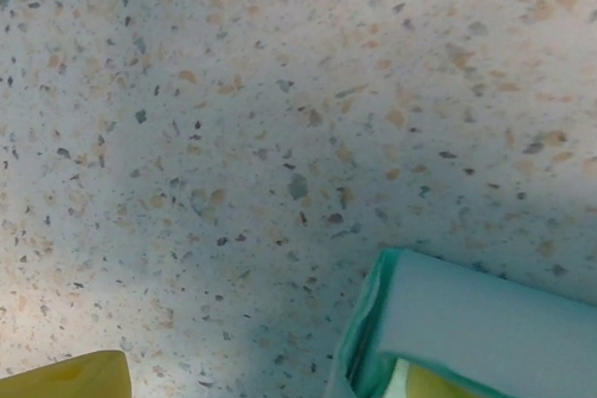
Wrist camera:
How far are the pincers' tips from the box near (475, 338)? My estimate: 4.1 cm.
